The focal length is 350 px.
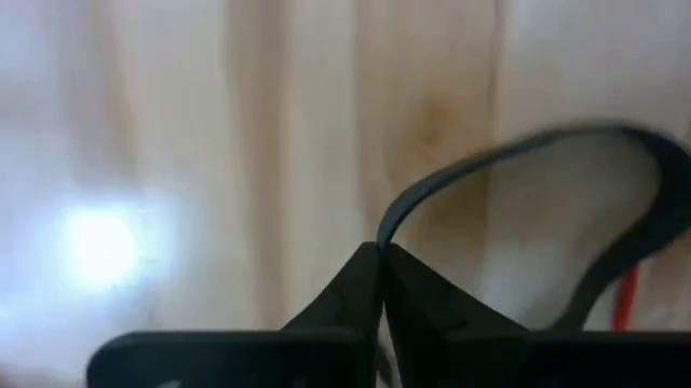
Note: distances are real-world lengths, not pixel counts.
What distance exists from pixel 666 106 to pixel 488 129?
43 millimetres

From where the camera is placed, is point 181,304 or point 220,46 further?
point 181,304

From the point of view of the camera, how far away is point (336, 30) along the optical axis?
0.354ft

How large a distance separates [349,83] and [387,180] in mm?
34

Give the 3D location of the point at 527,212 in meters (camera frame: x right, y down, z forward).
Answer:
(0.055, 0.005, 0.106)

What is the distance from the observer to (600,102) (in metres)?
0.09

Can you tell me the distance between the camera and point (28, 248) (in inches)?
7.21

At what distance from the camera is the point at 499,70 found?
3.87 inches

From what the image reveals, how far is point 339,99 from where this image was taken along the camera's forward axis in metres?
0.11

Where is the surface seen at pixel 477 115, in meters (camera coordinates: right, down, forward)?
(0.038, -0.024, 0.103)

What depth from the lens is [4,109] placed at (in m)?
0.16

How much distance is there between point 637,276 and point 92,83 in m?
0.21

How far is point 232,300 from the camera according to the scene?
0.496 feet

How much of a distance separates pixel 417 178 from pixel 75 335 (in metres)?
0.21

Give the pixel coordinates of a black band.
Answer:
(664, 198)

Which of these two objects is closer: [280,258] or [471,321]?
[471,321]

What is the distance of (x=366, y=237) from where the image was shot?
124 millimetres

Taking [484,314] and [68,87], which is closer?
[484,314]
